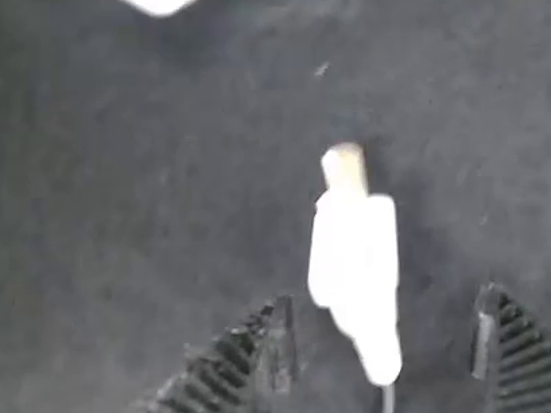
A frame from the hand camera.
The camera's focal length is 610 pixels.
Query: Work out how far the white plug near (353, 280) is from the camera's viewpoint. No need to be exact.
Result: 12 centimetres
